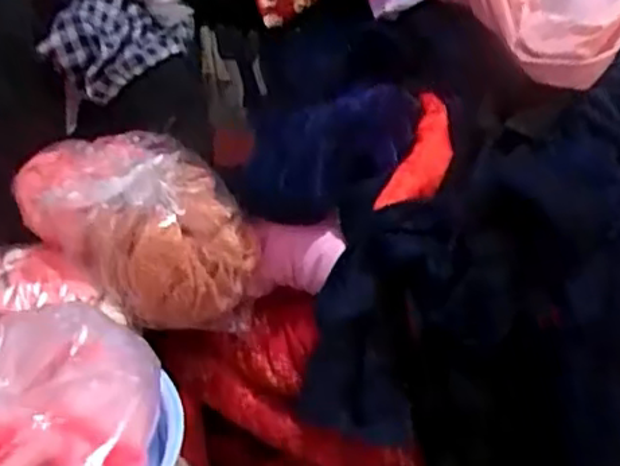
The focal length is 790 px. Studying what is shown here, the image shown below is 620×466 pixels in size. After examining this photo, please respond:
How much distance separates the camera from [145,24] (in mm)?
893

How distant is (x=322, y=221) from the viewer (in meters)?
0.843

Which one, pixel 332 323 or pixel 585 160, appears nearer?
pixel 585 160

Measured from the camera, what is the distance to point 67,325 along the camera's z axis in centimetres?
60.3

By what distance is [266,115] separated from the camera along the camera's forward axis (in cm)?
90.1

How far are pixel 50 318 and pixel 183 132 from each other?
0.324 metres

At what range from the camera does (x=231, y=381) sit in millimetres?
912

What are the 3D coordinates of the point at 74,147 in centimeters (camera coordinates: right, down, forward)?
(-23.4, -8.5, 79.4)

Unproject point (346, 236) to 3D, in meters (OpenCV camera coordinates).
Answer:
(0.039, 0.004, 0.839)

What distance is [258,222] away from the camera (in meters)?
0.853

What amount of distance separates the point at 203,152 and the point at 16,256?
0.735 feet

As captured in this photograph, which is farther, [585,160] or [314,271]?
[314,271]

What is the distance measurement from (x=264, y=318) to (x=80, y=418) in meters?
0.303

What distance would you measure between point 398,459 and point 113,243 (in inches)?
16.34

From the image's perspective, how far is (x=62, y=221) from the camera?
79.6 cm

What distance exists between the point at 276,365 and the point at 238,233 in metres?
0.161

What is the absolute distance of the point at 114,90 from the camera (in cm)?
86.0

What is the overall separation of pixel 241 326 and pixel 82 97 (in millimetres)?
305

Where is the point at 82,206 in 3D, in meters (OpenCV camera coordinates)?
(-0.221, -0.026, 0.776)

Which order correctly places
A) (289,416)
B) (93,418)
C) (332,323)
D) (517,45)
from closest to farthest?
(93,418) → (517,45) → (332,323) → (289,416)

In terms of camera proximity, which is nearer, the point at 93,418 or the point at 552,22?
the point at 93,418

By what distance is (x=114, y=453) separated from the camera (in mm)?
577

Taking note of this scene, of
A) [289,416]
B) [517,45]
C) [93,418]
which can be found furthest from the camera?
[289,416]
